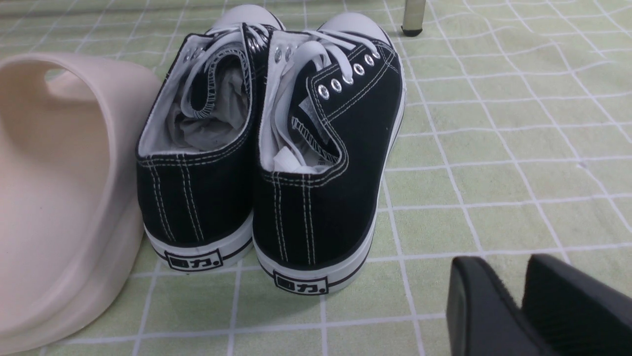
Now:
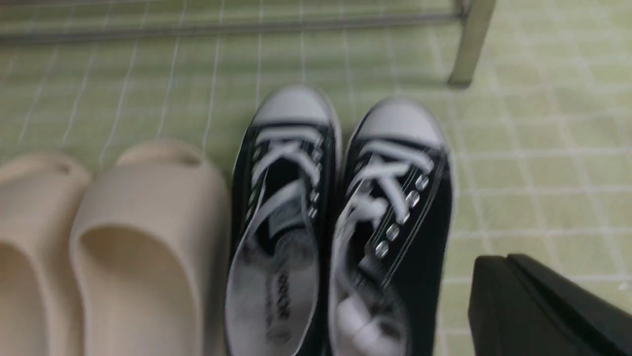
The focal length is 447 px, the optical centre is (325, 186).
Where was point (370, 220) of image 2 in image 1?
[314, 63]
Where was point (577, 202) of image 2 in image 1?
[526, 104]
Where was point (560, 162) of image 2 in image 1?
[507, 80]
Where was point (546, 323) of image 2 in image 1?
on the gripper
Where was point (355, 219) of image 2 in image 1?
[299, 59]
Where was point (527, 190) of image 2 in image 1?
[476, 97]
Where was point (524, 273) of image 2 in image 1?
on the gripper
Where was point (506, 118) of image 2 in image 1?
[455, 55]
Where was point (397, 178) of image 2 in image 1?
[344, 48]
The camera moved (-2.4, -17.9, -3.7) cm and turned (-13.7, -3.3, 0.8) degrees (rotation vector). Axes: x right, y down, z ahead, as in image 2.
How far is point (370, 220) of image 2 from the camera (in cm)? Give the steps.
In image 1: (314, 63)
Lens distortion: small
Without the rotation = (314, 63) rotated by (13.7, 3.3, -0.8) degrees = (337, -63)
Shift in y = -63 - 220 = -283 px
Pixels from centre = -63 - 186 = -249 px
Depth = (focal length * move down - pixels from centre * move ahead) / shift = (447 * (-17.9) - (-249) * (-3.7)) / (-283) = (-8001.3 - 921.3) / (-283) = -8922.6 / (-283) = 31.5 cm
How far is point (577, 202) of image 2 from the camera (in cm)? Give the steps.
In image 1: (526, 104)
Lens distortion: small
Without the rotation = (526, 104) rotated by (13.7, 3.3, -0.8) degrees = (574, -22)
Shift in y = -22 - 202 = -224 px
Pixels from centre = -22 - 186 = -208 px
Depth = (focal length * move down - pixels from centre * move ahead) / shift = (447 * (-17.9) - (-208) * (-3.7)) / (-224) = (-8001.3 - 769.6) / (-224) = -8770.9 / (-224) = 39.2 cm
